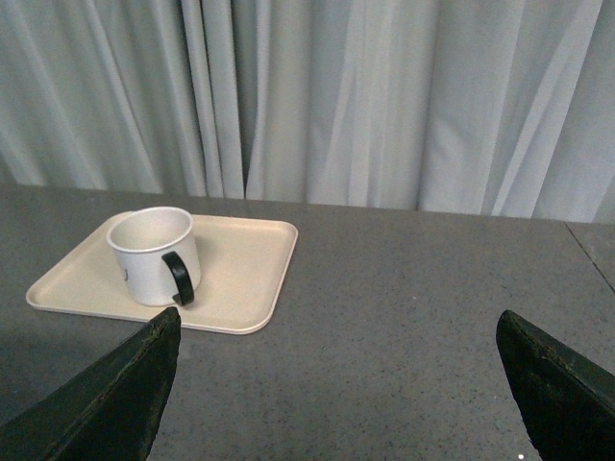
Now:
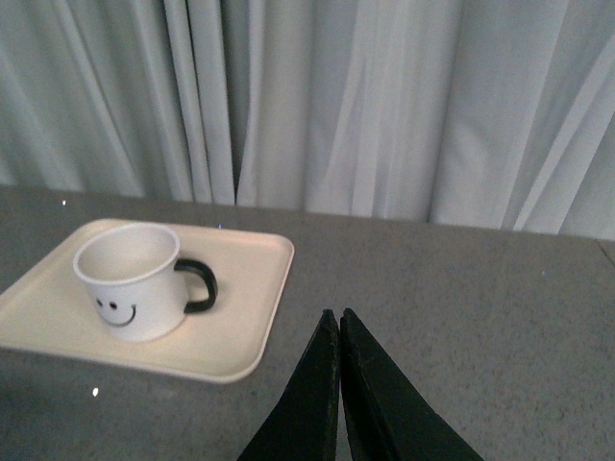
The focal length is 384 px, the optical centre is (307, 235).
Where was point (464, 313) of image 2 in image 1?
[445, 281]
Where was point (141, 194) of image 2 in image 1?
[160, 191]
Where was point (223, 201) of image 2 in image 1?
[233, 195]
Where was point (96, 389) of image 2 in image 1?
hidden
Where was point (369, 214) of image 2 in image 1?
[364, 204]
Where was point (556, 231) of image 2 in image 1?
[529, 216]
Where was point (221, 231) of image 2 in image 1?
[232, 219]
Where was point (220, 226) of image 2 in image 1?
[231, 215]
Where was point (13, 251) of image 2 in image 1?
[51, 238]
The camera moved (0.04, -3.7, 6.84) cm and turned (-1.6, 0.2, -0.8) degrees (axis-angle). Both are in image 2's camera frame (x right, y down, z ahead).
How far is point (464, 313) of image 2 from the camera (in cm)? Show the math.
Match in image 1: (445, 281)
Lens distortion: small
Corrected for the turn = (445, 281) rotated by (1.6, -0.2, 0.8) degrees = (442, 272)
Shift in y = 272 - 313 = -41 px
Pixels from centre = 272 - 235 = 37 px
Depth = (focal length × move down - pixels from centre × move ahead) / shift = (384 × (-3.7) - 37 × 6.84) / (-41) = (-1420.8 - 253.08) / (-41) = -1673.88 / (-41) = 40.8 cm
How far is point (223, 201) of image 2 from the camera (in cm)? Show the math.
Match in image 1: (233, 195)
Lens distortion: small
Corrected for the turn = (233, 195) rotated by (1.6, -0.2, 0.8) degrees = (232, 183)
Shift in y = 183 - 201 = -18 px
Pixels from centre = 183 - 235 = -52 px
Depth = (focal length × move down - pixels from centre × move ahead) / shift = (384 × (-3.7) - (-52) × 6.84) / (-18) = (-1420.8 - (-355.68)) / (-18) = -1065.12 / (-18) = 59.2 cm
